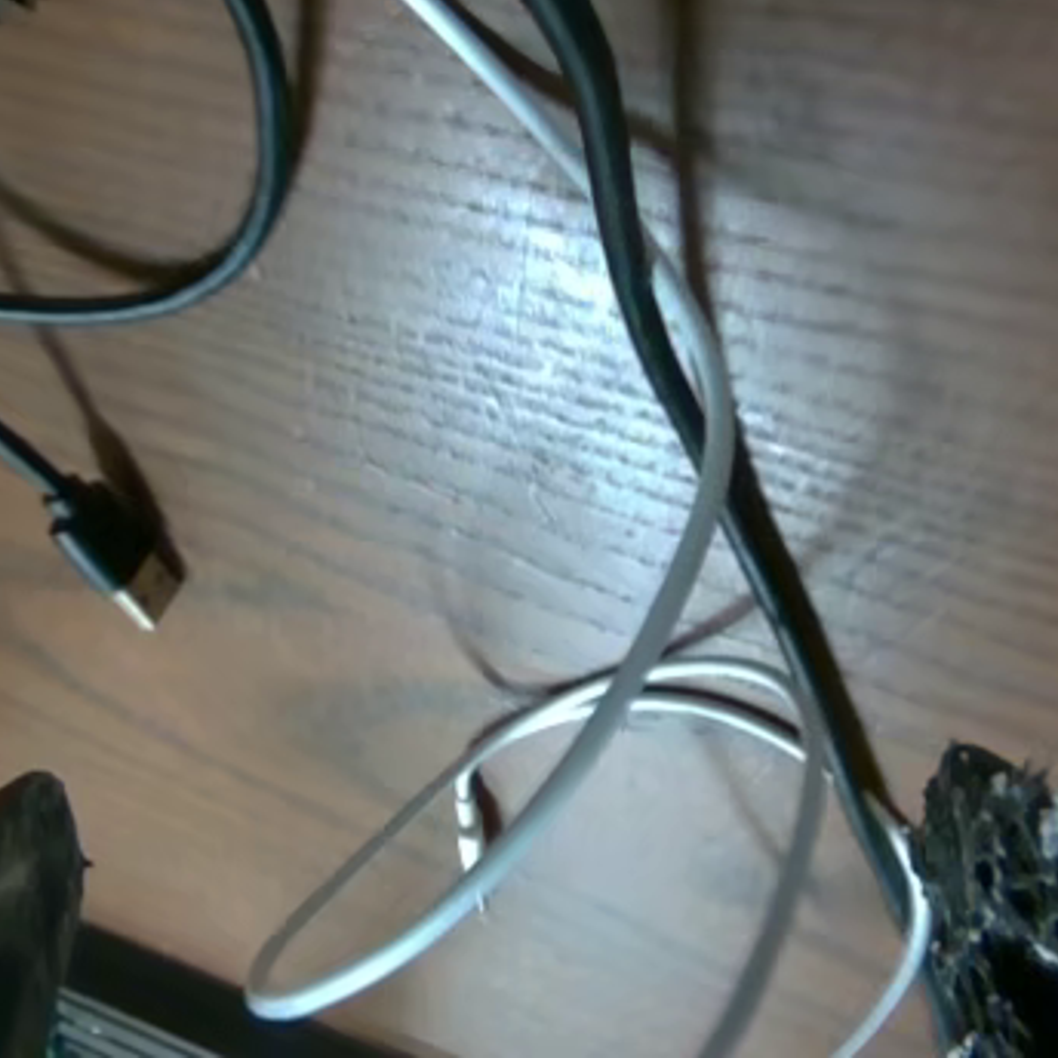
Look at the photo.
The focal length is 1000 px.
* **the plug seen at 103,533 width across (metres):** 0.017
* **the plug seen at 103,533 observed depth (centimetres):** 19.5
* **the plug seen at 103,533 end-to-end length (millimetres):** 32
